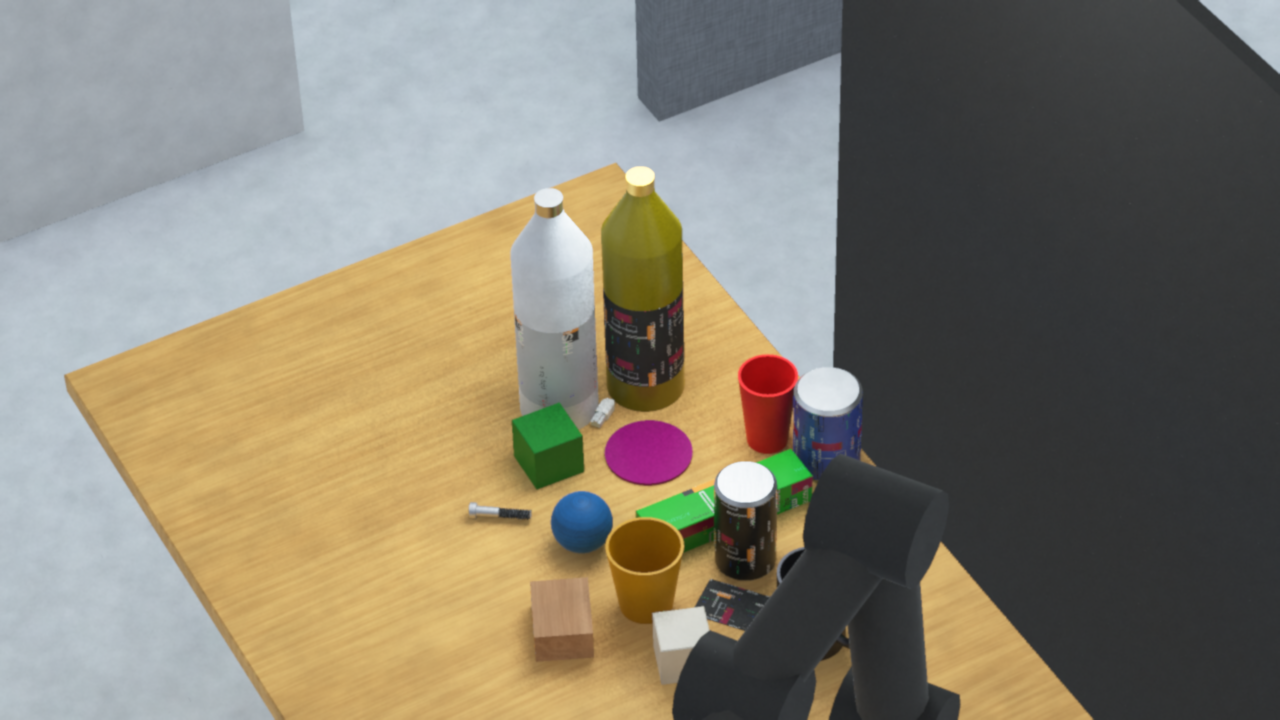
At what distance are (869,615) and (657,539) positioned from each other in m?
0.517

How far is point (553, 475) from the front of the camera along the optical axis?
3.761 metres

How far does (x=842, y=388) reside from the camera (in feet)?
12.177

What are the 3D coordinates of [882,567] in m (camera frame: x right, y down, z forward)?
(0.214, 0.183, 3.040)

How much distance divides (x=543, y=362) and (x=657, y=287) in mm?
151

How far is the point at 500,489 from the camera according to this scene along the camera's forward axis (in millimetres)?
3767

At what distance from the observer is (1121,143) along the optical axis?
145.95 inches

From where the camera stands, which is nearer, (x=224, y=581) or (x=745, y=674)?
(x=745, y=674)

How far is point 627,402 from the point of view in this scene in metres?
3.844

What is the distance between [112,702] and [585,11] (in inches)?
64.17

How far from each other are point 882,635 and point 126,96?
2522 mm

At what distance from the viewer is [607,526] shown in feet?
12.026

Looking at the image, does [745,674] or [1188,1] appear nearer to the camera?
[745,674]

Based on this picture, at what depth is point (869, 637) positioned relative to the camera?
317.4 cm

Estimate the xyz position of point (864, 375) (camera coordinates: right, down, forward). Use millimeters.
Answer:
(296, 20, 4545)

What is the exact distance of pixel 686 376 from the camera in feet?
12.749

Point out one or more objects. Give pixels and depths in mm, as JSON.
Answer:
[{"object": "coaster", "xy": [648, 452], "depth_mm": 3797}, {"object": "cup", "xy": [644, 566], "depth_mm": 3645}]

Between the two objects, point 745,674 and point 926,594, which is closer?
point 745,674
